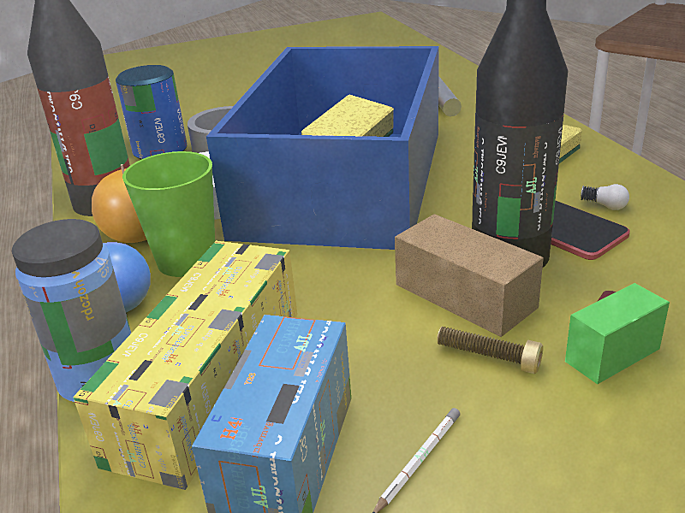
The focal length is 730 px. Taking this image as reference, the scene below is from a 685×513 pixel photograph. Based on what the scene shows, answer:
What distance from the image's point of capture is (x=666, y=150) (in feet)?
7.58

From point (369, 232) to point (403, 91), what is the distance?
0.29 m

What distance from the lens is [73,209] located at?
870mm

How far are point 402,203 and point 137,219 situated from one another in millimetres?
272

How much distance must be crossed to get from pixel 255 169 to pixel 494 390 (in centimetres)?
32.4

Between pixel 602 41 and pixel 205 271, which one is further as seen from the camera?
pixel 602 41

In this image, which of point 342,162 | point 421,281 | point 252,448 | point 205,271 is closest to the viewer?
point 252,448

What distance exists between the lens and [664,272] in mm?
681

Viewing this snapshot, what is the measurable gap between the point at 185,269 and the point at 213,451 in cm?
32.0

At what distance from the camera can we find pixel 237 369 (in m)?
0.49

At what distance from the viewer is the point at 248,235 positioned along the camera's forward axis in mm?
774

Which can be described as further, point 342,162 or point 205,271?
point 342,162

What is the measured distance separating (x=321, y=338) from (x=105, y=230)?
0.35m

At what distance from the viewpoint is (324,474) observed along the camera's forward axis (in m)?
0.50

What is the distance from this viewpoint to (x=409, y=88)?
955 mm

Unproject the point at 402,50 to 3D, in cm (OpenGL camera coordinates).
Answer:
(7.7, 26.3, -93.0)

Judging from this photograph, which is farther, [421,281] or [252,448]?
[421,281]

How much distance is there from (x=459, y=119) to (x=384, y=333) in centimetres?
49.5

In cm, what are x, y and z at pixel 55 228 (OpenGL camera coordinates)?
(-21.4, 2.1, -54.4)

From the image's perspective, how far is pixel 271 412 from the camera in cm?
45.1

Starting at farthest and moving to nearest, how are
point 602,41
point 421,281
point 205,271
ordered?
1. point 602,41
2. point 421,281
3. point 205,271

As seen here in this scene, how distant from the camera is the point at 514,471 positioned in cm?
49.4

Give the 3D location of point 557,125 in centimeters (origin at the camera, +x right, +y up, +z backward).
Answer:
(18.4, 11.2, -62.5)
